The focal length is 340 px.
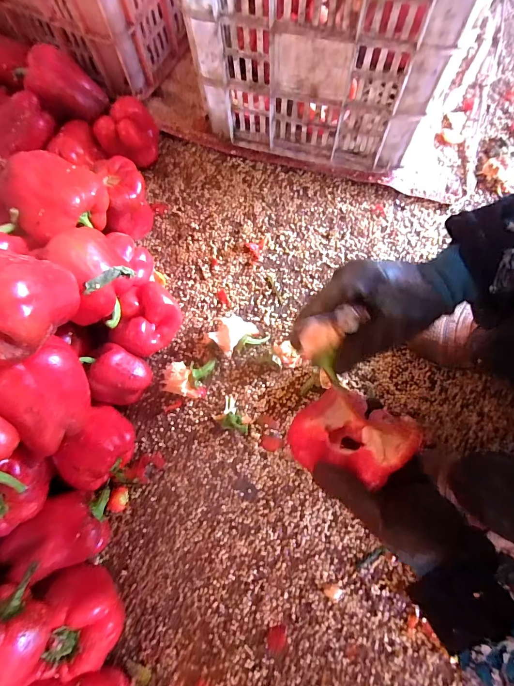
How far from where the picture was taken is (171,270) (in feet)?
1.728

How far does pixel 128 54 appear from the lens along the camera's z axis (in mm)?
530

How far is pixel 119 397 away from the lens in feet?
1.389

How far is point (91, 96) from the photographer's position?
1.627 feet

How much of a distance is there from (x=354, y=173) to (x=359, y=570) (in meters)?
0.558

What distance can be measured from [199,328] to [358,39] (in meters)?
0.389

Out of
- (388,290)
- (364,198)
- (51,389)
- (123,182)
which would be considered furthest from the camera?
(364,198)

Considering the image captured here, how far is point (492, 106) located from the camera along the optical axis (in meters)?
0.578

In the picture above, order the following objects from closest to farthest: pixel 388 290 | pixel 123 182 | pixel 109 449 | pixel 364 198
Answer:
pixel 388 290 → pixel 109 449 → pixel 123 182 → pixel 364 198

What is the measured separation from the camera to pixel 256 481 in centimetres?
44.3

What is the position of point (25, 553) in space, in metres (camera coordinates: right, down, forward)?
(-0.245, 0.222, 0.361)

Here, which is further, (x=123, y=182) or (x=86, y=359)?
(x=123, y=182)

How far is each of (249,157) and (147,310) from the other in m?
0.322

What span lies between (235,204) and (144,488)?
44.3cm

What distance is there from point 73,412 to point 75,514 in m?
0.118

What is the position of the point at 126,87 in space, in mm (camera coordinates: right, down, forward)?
(-219, -426, 571)

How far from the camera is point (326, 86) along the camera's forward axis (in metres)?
0.437

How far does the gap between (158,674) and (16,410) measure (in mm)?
346

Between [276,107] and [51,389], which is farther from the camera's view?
[276,107]

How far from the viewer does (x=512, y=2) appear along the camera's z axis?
25.74 inches

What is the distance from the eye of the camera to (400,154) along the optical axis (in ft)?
1.638

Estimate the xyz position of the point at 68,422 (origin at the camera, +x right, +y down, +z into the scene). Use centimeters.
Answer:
(-19.7, 8.3, 35.7)

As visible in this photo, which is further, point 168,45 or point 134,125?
point 168,45
